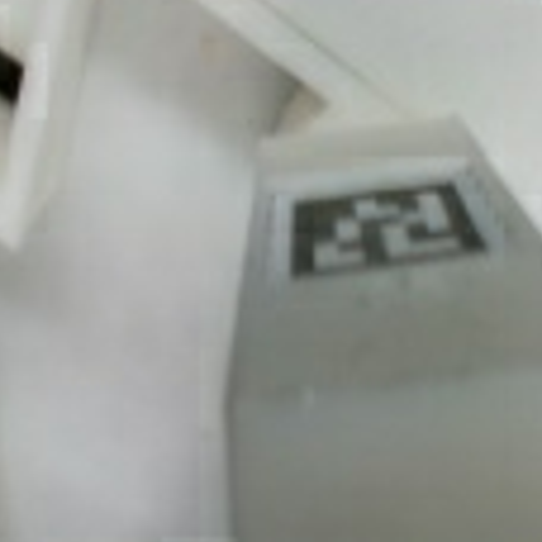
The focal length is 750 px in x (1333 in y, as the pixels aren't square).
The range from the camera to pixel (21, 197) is 12.2 cm.
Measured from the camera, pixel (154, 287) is 15.1 cm away.
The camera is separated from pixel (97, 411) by 15.4 cm.
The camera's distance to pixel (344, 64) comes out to 11.8 cm.
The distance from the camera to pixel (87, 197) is 14.8 cm.
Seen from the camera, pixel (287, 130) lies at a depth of 13.8 cm.
